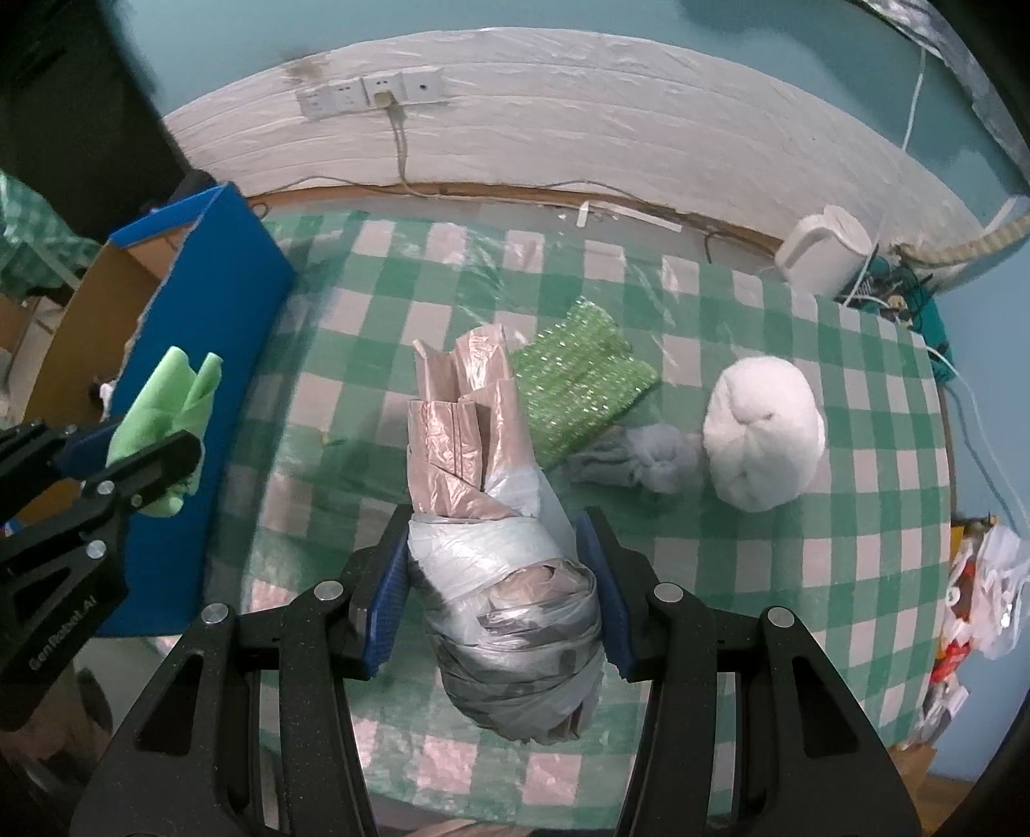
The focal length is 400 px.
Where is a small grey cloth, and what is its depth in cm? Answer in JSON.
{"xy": [635, 461], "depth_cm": 21.3}
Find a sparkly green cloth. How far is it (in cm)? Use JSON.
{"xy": [579, 385], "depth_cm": 23.8}
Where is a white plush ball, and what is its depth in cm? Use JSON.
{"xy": [762, 434], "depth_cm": 17.5}
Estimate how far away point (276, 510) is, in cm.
21.3
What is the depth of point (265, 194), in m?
0.857
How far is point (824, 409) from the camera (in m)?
0.233
